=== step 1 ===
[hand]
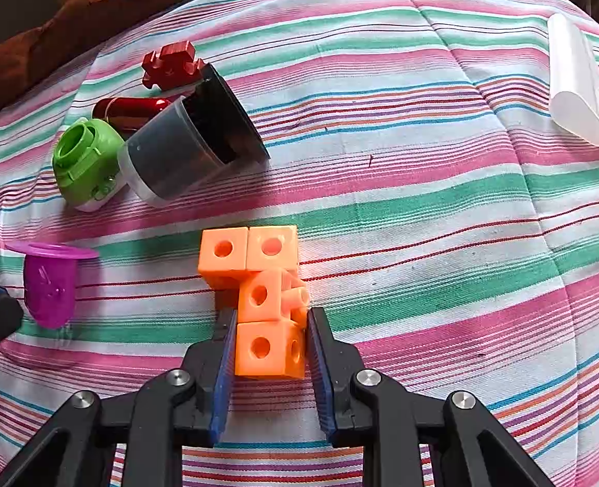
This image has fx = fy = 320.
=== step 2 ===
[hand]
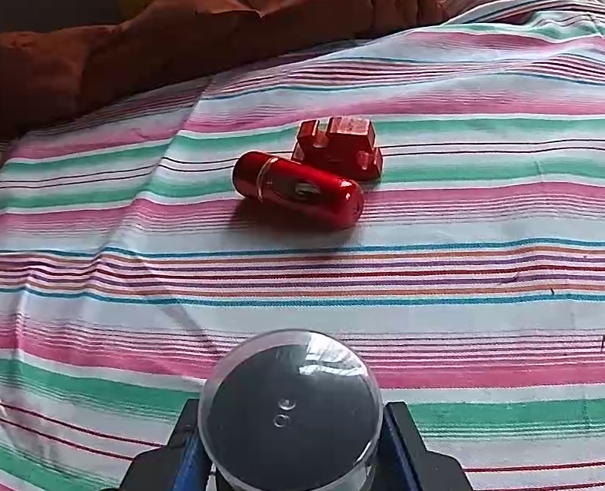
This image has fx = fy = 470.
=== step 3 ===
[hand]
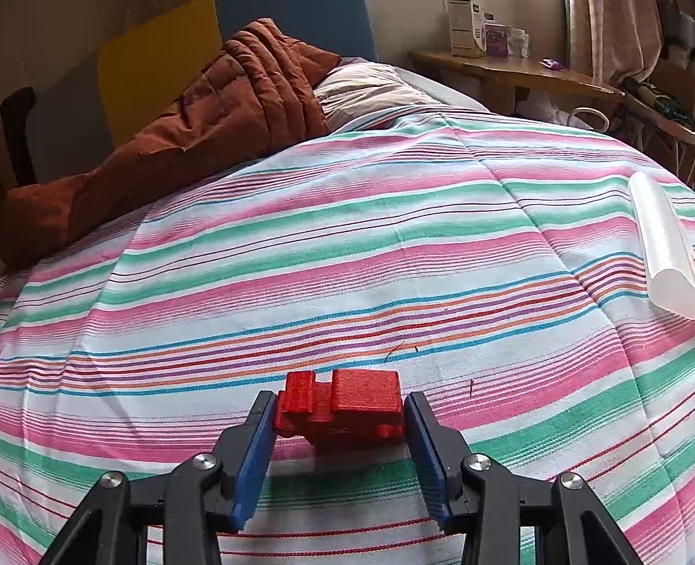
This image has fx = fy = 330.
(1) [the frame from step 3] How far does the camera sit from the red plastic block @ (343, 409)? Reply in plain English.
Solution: The red plastic block @ (343, 409) sits about 9.2 cm away.
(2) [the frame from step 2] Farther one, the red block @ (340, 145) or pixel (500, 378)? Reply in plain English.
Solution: The red block @ (340, 145) is farther.
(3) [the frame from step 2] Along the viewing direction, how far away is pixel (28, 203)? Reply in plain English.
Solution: I'd say 31.7 cm.
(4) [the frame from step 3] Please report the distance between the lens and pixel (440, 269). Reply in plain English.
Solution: I'd say 17.8 cm.
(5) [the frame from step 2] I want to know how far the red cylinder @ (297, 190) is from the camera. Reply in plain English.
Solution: Its depth is about 22.8 cm.
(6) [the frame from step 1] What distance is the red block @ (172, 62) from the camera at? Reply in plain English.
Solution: I'd estimate 18.8 cm.
